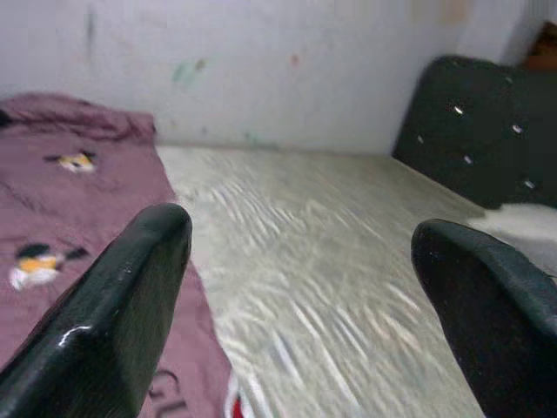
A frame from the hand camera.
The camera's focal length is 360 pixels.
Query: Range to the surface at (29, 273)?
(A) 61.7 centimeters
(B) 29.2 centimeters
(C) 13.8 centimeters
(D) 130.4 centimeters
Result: A
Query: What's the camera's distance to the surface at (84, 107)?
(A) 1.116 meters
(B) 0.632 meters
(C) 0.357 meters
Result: A
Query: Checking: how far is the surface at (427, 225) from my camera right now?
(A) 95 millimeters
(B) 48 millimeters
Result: A
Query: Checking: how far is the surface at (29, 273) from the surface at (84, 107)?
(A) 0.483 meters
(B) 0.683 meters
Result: B
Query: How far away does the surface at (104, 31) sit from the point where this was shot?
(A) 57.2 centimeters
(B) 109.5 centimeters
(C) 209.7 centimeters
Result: B
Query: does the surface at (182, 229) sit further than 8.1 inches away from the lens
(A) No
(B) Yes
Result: A
